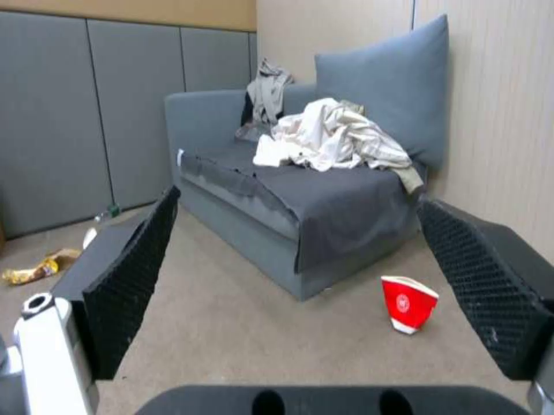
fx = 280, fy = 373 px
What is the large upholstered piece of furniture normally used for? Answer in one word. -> Sitting
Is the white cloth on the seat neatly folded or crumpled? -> Crumpled in a heap
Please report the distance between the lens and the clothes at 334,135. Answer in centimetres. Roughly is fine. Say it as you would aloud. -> one hundred sixteen centimetres
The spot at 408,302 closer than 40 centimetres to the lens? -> no
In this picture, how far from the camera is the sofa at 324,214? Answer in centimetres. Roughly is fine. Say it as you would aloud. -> eighty-five centimetres
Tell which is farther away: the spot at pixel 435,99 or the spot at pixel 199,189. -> the spot at pixel 199,189
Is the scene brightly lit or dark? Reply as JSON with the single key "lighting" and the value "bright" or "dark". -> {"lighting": "bright"}
